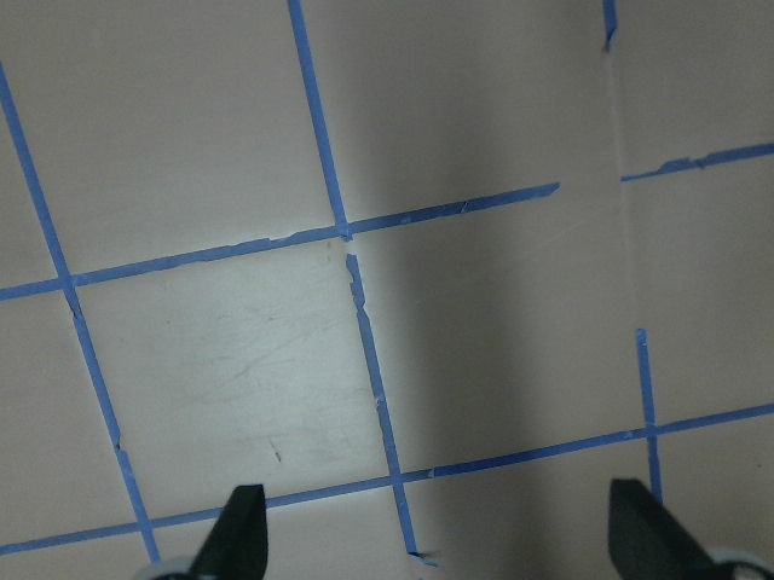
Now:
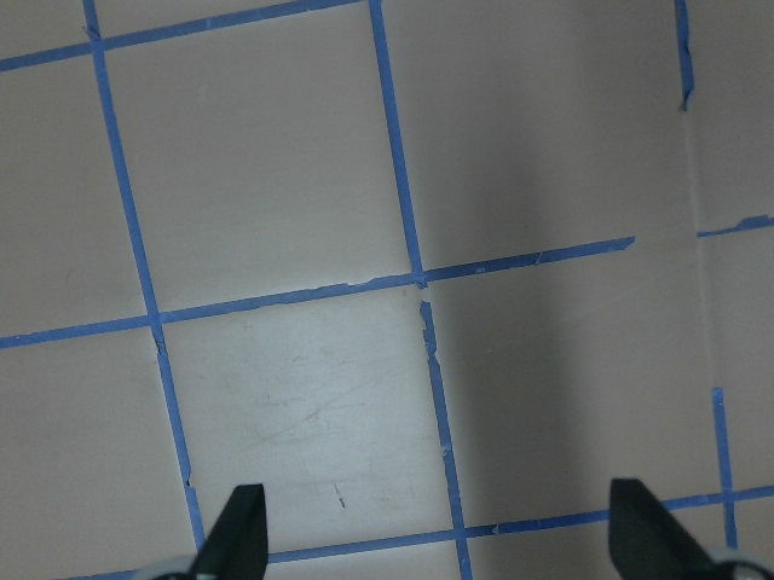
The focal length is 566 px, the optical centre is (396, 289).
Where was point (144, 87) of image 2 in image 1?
[30, 29]
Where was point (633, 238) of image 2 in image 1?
[557, 184]
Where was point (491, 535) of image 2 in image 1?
[427, 479]
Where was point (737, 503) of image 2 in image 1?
[659, 437]
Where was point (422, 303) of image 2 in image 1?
[348, 256]
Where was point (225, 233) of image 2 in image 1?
[135, 189]
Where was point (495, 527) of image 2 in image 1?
[430, 471]
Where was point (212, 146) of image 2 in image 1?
[112, 94]
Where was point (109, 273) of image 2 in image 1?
[12, 235]
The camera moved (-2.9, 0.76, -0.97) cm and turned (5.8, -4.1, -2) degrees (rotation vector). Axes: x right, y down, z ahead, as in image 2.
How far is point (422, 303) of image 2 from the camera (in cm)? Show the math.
Same point in image 1: (348, 256)
Lens distortion: small
With the camera's turn undone = (348, 256) rotated by (-5.8, 4.1, 2) degrees = (389, 312)
Parallax in x = 389 - 422 = -33 px
Pixels from centre = 389 - 396 = -7 px
Depth = (focal length · move right - pixels from centre · move ahead) / parallax = (566 · (-2.9) - (-7) · (-0.97)) / (-33) = (-1641.4 - 6.79) / (-33) = -1648.19 / (-33) = 49.9 cm
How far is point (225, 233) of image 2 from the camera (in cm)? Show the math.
Same point in image 1: (135, 189)
Lens distortion: small
With the camera's turn undone = (135, 189) rotated by (-5.8, 4.1, 2) degrees = (188, 241)
Parallax in x = 188 - 225 = -37 px
Pixels from centre = 188 - 396 = -208 px
Depth = (focal length · move right - pixels from centre · move ahead) / parallax = (566 · (-2.9) - (-208) · (-0.97)) / (-37) = (-1641.4 - 201.76) / (-37) = -1843.16 / (-37) = 49.8 cm
